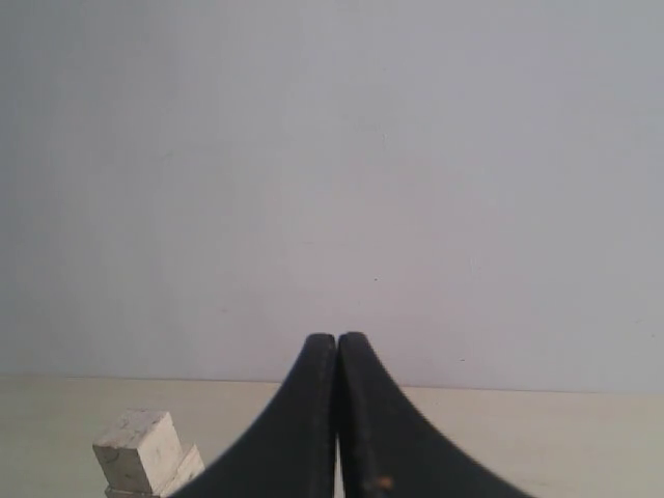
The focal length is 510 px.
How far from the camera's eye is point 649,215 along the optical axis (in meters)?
0.53

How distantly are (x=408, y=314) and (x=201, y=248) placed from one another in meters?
0.29

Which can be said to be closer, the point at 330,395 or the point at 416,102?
the point at 330,395

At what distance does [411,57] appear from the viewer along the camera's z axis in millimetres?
537

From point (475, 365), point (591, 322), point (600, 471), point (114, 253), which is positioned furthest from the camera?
point (114, 253)

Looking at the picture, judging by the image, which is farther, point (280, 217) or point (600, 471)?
point (280, 217)

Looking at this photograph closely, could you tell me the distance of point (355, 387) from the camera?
9.1 cm

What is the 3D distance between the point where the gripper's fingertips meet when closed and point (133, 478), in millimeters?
305

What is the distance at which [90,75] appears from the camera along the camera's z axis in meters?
0.66

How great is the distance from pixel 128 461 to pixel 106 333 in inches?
20.71

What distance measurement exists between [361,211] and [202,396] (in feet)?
1.25

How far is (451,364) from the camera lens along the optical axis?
66.3 cm

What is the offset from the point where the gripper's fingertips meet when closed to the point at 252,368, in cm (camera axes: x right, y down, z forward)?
(-11.8, 17.6, 64.6)

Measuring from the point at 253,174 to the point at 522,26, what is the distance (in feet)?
1.12

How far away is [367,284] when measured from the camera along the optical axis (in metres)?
0.65

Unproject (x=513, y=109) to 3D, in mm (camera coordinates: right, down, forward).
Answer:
(187, -122, 528)

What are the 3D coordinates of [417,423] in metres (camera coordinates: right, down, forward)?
(0.013, 0.030, 0.079)

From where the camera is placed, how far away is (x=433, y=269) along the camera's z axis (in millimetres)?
619

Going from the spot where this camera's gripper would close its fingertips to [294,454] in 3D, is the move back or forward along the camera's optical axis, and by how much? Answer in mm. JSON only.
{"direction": "back", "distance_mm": 50}

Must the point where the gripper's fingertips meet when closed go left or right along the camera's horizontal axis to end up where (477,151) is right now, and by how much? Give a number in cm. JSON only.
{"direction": "right", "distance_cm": 15.7}

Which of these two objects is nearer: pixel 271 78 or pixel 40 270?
pixel 271 78

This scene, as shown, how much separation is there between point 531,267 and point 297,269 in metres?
0.29

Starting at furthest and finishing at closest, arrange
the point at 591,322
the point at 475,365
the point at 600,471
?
the point at 475,365 > the point at 591,322 > the point at 600,471

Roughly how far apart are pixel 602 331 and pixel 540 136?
0.24 metres

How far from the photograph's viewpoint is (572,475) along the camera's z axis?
51.9 cm

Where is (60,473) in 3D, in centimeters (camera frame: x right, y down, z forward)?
(-35.4, 32.1, 67.6)

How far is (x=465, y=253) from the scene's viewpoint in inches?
23.64
